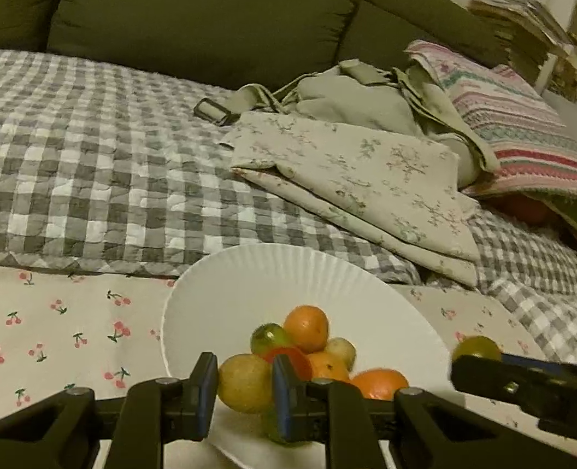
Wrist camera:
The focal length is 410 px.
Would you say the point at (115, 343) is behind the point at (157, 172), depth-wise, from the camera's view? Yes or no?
no

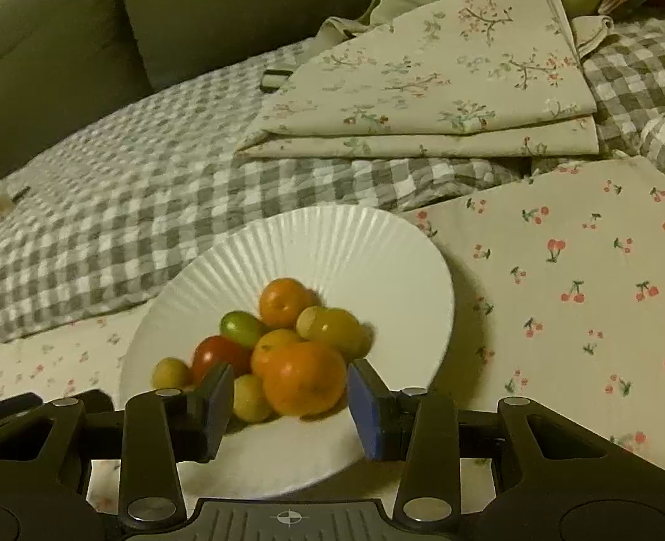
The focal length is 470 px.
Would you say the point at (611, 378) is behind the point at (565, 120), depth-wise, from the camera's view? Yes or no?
no

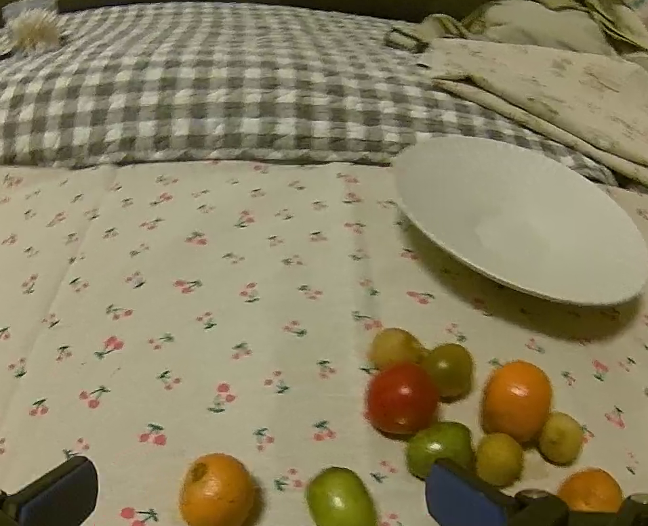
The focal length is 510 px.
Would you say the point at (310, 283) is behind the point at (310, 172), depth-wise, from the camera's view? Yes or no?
no

